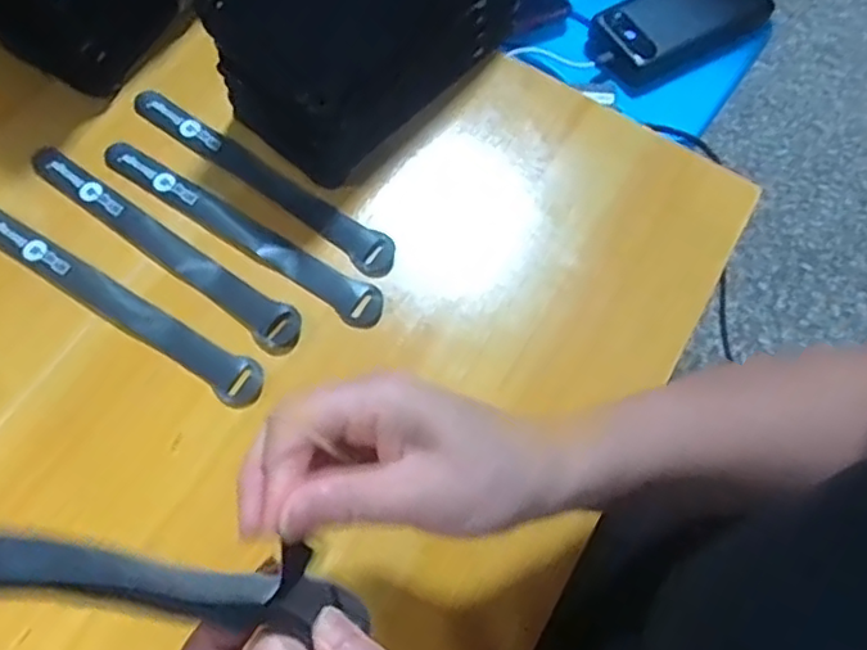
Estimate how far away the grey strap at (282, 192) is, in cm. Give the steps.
Edges: (143, 92), (391, 267)
Actual size ≈ 18.9 cm
Apparent size = √((391 − 143)² + (267 − 92)²) = 304 px
Focal length ≈ 730 px
Depth = focal length × actual size / apparent size = 730 × 18.9 / 304 = 45.4 cm
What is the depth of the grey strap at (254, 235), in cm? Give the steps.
Edges: (105, 158), (380, 316)
Actual size ≈ 19.0 cm
Apparent size = √((380 − 105)² + (316 − 158)²) = 317 px
Depth = focal length × actual size / apparent size = 730 × 19.0 / 317 = 43.8 cm
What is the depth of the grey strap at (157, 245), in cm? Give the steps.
Edges: (31, 163), (297, 340)
Actual size ≈ 18.8 cm
Apparent size = √((297 − 31)² + (340 − 163)²) = 320 px
Depth = focal length × actual size / apparent size = 730 × 18.8 / 320 = 42.9 cm
